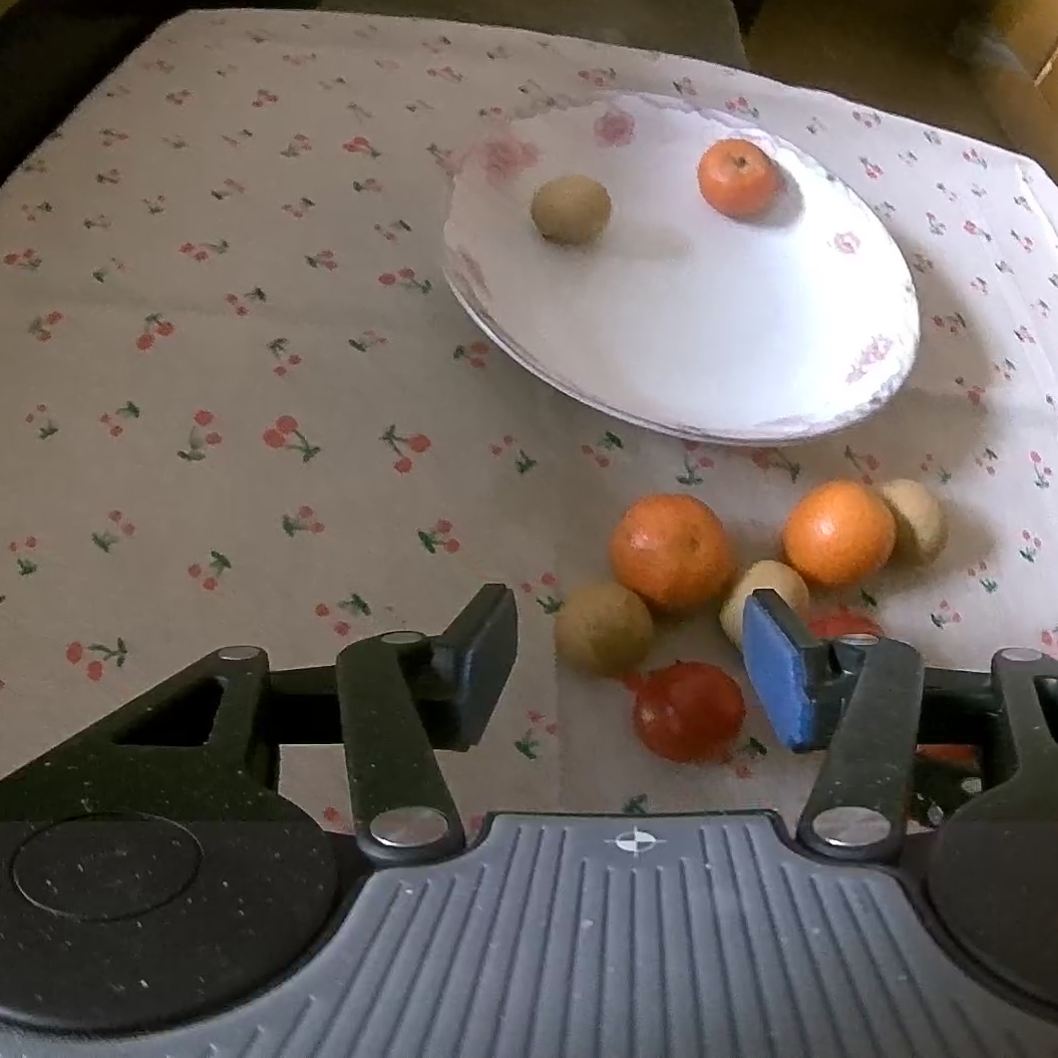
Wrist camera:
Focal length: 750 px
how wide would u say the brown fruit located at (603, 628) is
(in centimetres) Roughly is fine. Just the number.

3

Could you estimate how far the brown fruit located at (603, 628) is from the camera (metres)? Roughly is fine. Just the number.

0.19

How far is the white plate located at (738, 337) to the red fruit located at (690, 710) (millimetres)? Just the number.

148

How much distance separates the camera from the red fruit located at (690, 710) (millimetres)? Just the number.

183

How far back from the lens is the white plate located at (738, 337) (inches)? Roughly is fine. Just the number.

11

